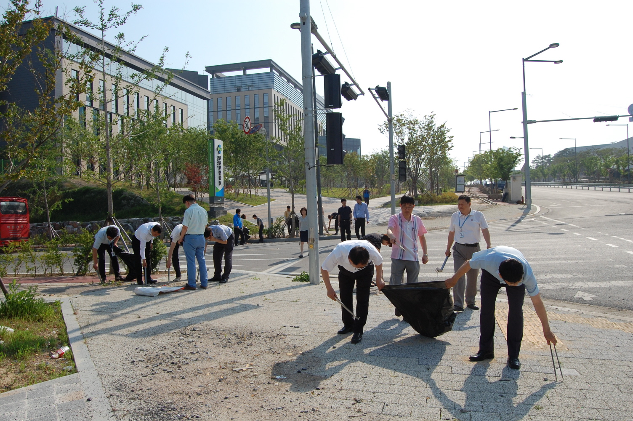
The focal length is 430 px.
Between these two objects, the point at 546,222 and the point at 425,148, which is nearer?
the point at 546,222

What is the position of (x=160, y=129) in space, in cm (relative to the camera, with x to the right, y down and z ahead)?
(-689, -361, 1914)

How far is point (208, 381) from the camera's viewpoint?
399cm

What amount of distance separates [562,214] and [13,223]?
95.7ft

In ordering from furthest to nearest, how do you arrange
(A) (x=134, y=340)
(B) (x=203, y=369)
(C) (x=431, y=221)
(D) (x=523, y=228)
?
(C) (x=431, y=221) → (D) (x=523, y=228) → (A) (x=134, y=340) → (B) (x=203, y=369)

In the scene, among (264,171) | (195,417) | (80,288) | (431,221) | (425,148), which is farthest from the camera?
(264,171)

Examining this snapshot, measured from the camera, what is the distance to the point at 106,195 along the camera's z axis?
31.4 meters

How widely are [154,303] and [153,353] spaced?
2494mm

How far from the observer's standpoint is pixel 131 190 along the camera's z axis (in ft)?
103

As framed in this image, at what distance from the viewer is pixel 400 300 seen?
4918mm

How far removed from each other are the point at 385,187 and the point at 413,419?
62.1 metres

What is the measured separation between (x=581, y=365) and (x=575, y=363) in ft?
0.22

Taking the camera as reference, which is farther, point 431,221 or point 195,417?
point 431,221

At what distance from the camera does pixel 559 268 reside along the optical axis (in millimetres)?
9609

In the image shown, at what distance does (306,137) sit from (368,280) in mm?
4686

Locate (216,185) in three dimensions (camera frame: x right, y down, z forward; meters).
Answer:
(-6.16, -1.52, 26.72)

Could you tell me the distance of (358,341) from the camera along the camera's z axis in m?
4.96

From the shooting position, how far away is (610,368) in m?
4.08

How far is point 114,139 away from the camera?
49.8 ft

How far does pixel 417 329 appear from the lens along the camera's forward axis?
16.3 feet

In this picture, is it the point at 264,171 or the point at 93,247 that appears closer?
the point at 93,247

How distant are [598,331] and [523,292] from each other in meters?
1.91

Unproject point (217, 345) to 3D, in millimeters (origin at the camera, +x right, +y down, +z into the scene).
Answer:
(-1141, 1553, 4973)
